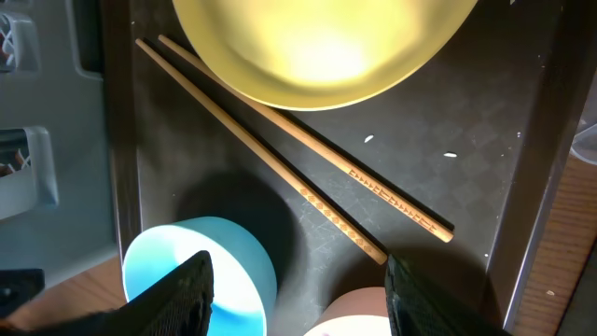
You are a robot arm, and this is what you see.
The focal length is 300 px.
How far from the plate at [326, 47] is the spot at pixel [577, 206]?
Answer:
approximately 16.2 centimeters
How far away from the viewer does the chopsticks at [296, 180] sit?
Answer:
approximately 20.9 centimeters
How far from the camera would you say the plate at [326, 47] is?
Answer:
approximately 18.4 centimeters
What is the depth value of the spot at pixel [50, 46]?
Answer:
approximately 20.0 centimeters
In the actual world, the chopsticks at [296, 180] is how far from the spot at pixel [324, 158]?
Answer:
approximately 2.5 centimeters
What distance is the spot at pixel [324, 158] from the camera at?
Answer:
approximately 20.1 centimeters
